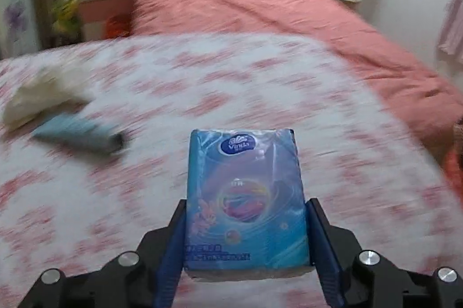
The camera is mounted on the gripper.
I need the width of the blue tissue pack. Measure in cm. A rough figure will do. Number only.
5
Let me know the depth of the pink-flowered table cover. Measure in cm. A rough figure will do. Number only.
15
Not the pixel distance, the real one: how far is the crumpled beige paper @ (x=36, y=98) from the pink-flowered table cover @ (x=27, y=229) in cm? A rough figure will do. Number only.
14
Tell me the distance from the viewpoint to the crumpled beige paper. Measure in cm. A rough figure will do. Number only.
22
